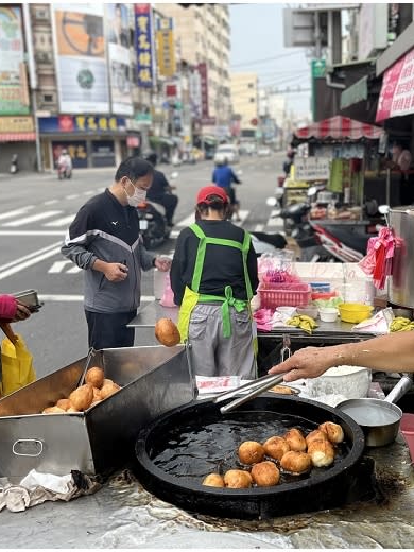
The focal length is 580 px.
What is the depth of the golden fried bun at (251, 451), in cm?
243.9
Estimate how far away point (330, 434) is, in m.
2.551
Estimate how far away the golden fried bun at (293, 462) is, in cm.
235.2
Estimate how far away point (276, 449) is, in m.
2.475
